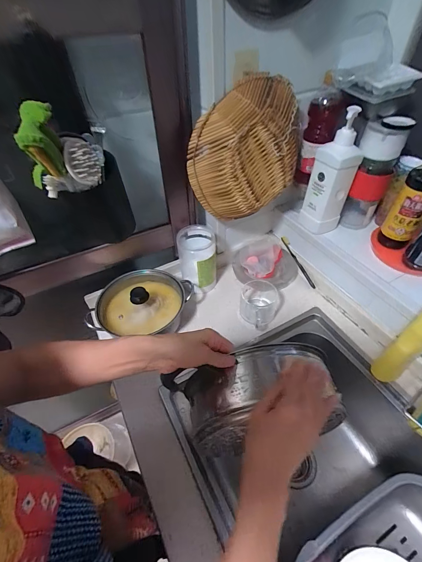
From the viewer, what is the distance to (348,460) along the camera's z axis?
68.2cm

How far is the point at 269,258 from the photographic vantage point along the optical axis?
0.81 meters

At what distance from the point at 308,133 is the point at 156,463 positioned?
0.82 metres

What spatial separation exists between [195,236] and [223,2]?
17.82 inches

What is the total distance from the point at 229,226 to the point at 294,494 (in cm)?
68.2

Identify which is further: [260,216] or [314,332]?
[260,216]

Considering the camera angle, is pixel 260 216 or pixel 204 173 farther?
pixel 260 216

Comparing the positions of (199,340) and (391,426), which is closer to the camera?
(199,340)

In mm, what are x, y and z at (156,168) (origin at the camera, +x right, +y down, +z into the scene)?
(-139, -288, 716)

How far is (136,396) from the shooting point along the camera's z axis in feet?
1.98

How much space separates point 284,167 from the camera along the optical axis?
637mm

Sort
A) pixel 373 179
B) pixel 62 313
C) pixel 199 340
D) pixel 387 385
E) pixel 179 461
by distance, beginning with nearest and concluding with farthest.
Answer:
pixel 199 340 < pixel 179 461 < pixel 387 385 < pixel 373 179 < pixel 62 313

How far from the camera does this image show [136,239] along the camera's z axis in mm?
738

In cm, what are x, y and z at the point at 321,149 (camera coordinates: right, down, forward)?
(26.0, -30.7, 65.5)

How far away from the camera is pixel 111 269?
777mm

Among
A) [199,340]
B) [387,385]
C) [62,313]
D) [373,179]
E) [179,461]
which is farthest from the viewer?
[62,313]

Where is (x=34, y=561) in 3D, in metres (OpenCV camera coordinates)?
(-0.148, 0.235, 0.235)

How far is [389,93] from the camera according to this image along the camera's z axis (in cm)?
56.1

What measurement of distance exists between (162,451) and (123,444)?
0.61m

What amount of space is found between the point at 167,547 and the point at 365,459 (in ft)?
1.64

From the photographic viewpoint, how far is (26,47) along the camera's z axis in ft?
1.36

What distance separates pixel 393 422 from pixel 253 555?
0.58 m

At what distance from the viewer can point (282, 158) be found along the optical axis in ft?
2.04
